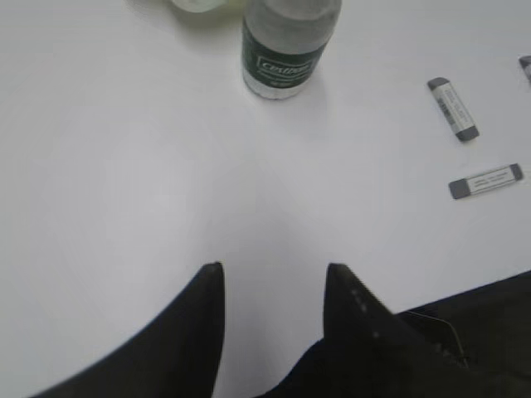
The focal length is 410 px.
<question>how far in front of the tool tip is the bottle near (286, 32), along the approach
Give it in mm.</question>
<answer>178</answer>
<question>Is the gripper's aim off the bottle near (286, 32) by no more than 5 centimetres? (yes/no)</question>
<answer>No</answer>
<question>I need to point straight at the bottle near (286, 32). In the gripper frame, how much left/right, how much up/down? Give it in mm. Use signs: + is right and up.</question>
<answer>10, 69</answer>
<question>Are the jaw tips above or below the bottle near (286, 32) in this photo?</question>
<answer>Below</answer>
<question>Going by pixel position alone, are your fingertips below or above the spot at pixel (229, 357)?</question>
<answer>Above</answer>
